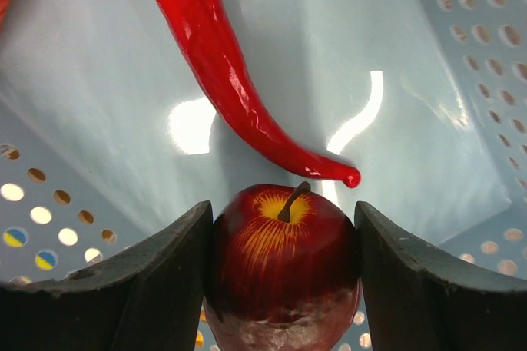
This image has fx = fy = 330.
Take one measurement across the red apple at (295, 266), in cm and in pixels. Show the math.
Actual size ≈ 5.7 cm
Opposite edges: (207, 266), (359, 266)
Size in the image = 359 - 207 = 152 px
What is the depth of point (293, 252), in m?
0.114
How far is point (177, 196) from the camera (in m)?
0.189
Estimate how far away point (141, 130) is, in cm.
17.1
